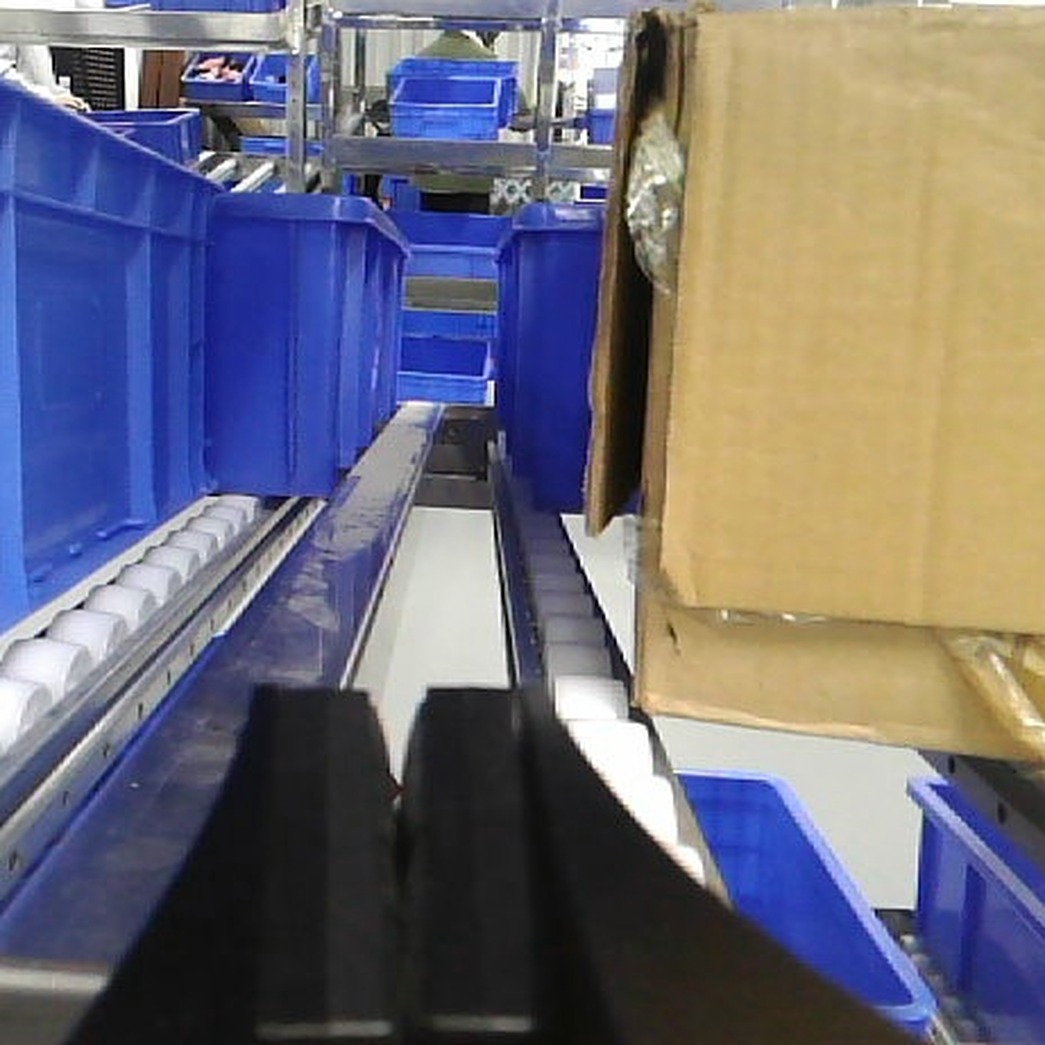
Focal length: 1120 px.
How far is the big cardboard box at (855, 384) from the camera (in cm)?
29.7
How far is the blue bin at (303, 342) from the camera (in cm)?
63.2
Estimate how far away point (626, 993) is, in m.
0.064
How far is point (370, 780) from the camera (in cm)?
9.1
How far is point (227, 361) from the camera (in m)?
0.631
